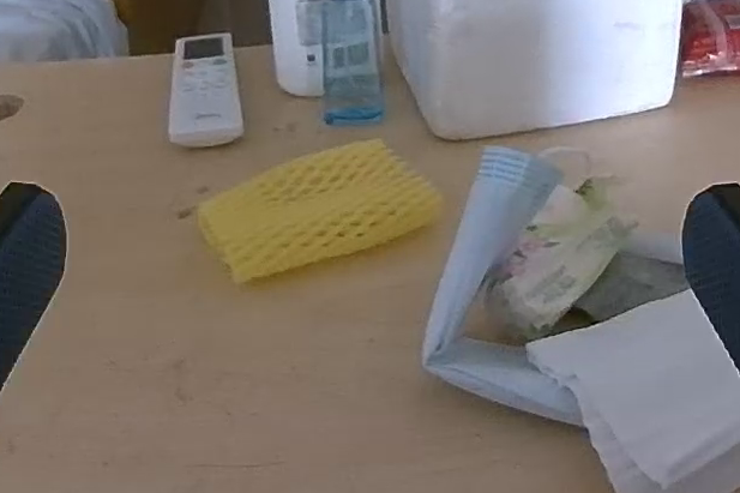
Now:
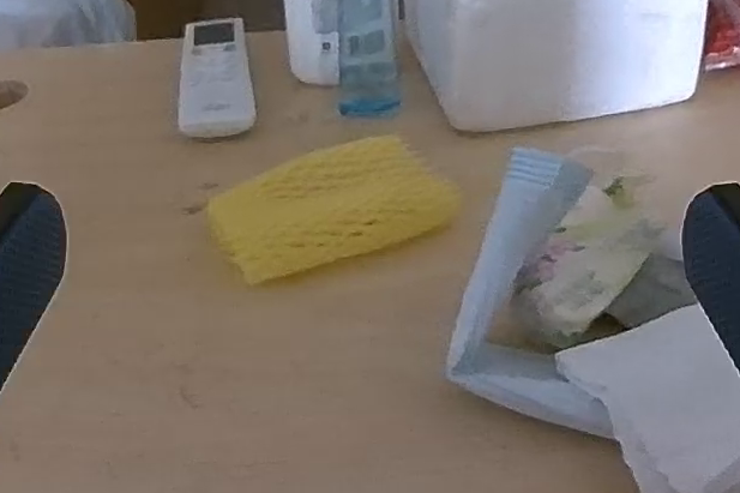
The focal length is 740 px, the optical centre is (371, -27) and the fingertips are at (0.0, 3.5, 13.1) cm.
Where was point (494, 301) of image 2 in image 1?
[467, 295]
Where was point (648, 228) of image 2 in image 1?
[618, 226]
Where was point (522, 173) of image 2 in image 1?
[492, 171]
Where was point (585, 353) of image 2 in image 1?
[555, 344]
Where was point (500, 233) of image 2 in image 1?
[472, 230]
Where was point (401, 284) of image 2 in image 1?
[387, 284]
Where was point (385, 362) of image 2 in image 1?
[373, 360]
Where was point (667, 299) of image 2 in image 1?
[638, 294]
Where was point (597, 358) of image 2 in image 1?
[567, 348]
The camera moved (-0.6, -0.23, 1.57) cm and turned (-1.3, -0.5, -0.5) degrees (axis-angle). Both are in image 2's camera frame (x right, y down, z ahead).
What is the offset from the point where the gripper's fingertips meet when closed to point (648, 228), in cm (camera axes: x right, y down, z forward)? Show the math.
Same point in image 1: (618, 226)
Lens distortion: too large to triangulate
Depth ≈ 27.4 cm
Right of the camera ≈ 11.3 cm
Down from the camera ≈ 10.4 cm
Offset = (right, down, depth) - fingertips = (11.3, 10.4, 27.4) - (0.0, 3.5, 13.1) = (11.3, 6.9, 14.3) cm
Would the fingertips close on that exact spot? no
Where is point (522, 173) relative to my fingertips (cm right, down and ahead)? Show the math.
Same point in image 1: (492, 171)
Lens distortion: small
Corrected for the turn = (492, 171) rotated by (1.3, 0.5, 0.5) degrees = (496, 154)
Disparity in x = 496 - 522 = -26 px
Pixels from centre = 496 - 371 = 125 px
Depth = (focal length * move right - pixels from centre * move ahead) / disparity = (740 * (-0.6) - 125 * 1.57) / (-26) = (-444 - 196.25) / (-26) = -640.25 / (-26) = 24.6 cm
Right of the camera ≈ 5.2 cm
Down from the camera ≈ 6.9 cm
Offset = (right, down, depth) - fingertips = (5.2, 6.9, 24.6) - (0.0, 3.5, 13.1) = (5.2, 3.4, 11.5) cm
Would the fingertips close on that exact spot? no
